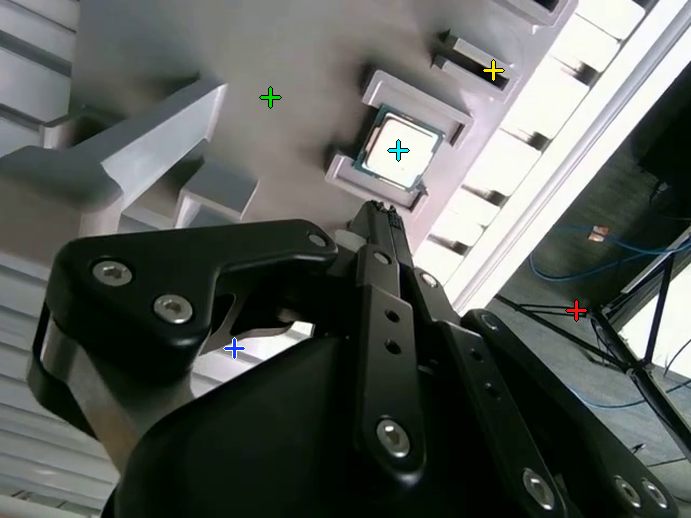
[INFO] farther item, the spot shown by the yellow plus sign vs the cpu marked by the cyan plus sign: cpu marked by the cyan plus sign
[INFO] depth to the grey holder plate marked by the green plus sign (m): 0.228
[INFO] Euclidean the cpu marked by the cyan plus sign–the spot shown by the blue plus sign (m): 0.205
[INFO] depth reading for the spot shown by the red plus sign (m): 1.237
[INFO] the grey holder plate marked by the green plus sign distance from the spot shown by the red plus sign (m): 1.263
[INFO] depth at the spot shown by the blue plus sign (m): 0.336
